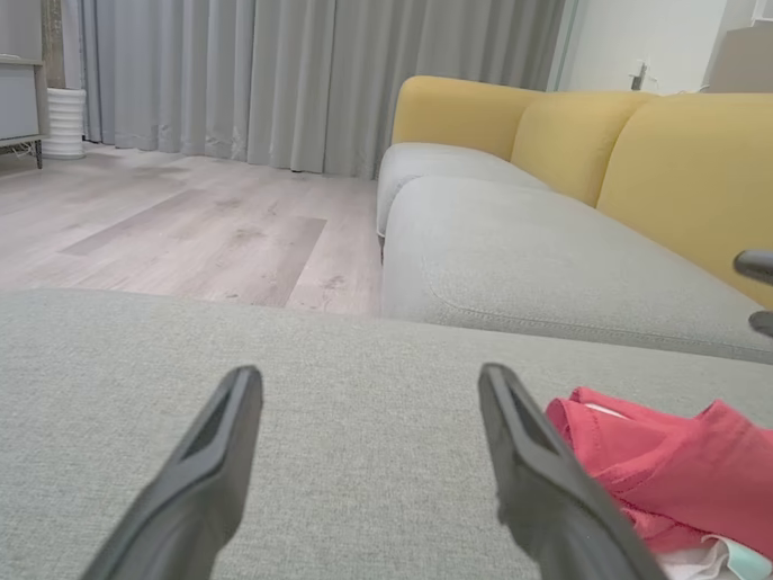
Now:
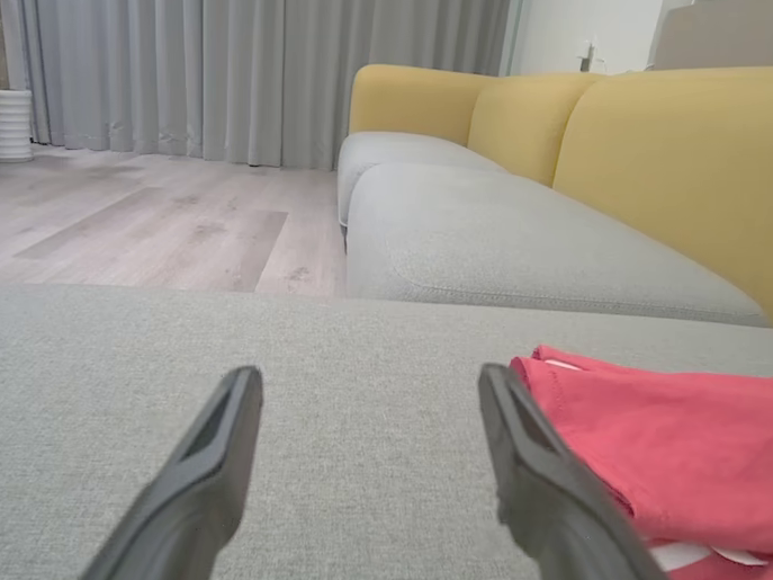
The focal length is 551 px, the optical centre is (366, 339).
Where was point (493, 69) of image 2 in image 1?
[541, 83]
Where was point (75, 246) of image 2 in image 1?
[118, 244]
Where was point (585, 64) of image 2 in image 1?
[636, 83]
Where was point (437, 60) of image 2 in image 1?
[484, 72]
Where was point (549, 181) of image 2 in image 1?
[594, 202]
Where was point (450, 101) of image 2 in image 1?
[495, 115]
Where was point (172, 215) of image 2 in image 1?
[213, 218]
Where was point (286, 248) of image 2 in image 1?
[323, 256]
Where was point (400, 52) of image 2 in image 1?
[447, 63]
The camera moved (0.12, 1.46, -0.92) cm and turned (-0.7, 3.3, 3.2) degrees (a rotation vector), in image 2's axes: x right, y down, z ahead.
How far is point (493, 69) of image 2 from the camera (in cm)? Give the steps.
In image 1: (541, 83)
Lens distortion: small
Without the rotation = (541, 83) rotated by (0.7, -3.3, -3.2) degrees = (493, 70)
Parallax in y = 70 − 69 = 1 px, too small to triangulate
Depth ≈ 335.7 cm
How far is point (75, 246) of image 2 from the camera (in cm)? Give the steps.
In image 1: (118, 244)
Lens distortion: small
Without the rotation = (118, 244) rotated by (0.7, -3.3, -3.2) degrees = (73, 250)
Parallax in y = 250 − 246 = 4 px, too small to triangulate
Depth ≈ 171.3 cm
